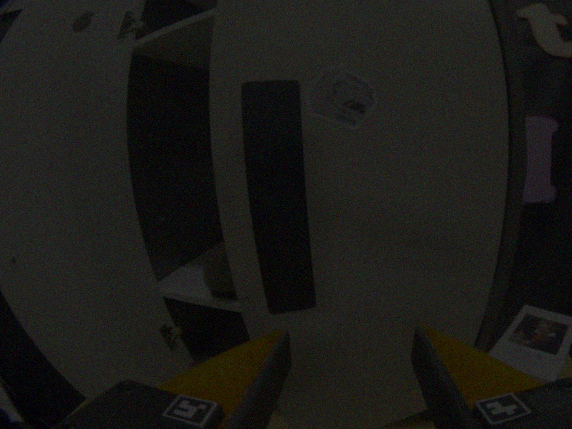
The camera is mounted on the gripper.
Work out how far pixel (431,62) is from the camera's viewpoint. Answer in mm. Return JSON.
{"result_mm": 176}

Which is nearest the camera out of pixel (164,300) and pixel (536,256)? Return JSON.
{"result": "pixel (164,300)"}

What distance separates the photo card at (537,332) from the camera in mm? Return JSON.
{"result_mm": 421}

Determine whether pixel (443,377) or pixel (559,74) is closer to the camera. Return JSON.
{"result": "pixel (443,377)"}

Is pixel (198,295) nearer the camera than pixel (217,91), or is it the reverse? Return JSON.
{"result": "pixel (217,91)"}

